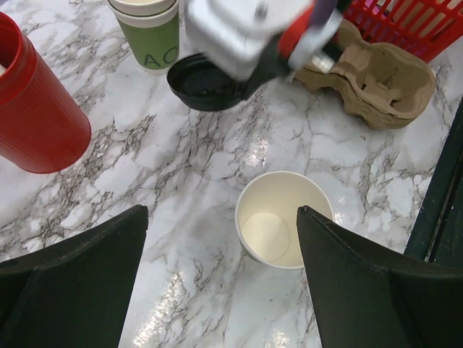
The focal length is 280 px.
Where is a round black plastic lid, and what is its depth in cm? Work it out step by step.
Location: (197, 81)
Endpoints: (174, 64), (229, 107)
Span in pixels = √((229 − 174)² + (107 − 64)²) = 70 px
Actual span ≈ 7.6 cm
Distance = focal length × actual span ÷ span in pixels = 280 × 7.6 ÷ 70 = 30.4 cm
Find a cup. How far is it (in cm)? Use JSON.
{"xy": [270, 199], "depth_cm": 32.1}
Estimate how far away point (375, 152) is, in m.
0.404
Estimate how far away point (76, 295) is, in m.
0.083
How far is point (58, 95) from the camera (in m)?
0.299
